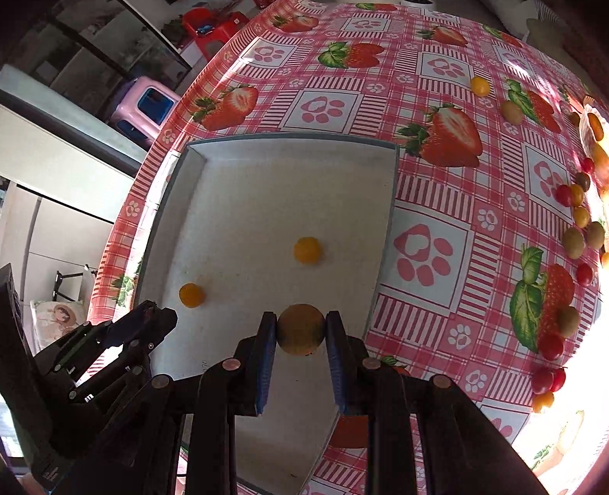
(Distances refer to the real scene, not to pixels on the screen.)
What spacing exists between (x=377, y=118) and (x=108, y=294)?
349mm

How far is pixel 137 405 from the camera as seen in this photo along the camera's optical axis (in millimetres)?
48

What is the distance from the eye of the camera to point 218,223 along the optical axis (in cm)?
21.5

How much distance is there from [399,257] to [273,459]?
0.203m

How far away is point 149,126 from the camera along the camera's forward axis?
1012mm

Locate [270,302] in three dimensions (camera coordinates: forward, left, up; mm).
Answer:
(180, 26, -43)

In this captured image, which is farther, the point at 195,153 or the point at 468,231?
the point at 195,153

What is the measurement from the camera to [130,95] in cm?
83.0

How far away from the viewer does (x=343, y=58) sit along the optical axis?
0.236 metres

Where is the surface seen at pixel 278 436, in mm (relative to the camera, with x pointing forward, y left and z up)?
(150, 21, -155)

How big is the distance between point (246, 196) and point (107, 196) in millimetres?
1284

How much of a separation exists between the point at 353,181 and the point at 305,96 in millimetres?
133

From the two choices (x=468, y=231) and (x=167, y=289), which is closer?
(x=468, y=231)

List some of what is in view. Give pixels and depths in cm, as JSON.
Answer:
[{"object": "brownish-orange round fruit", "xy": [300, 332], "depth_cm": 10.6}, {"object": "white shallow box", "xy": [197, 159], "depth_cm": 23.1}]

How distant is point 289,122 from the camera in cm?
22.7

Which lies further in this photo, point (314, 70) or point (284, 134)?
point (314, 70)

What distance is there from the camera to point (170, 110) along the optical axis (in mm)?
1083

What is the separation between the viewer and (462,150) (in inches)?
6.54
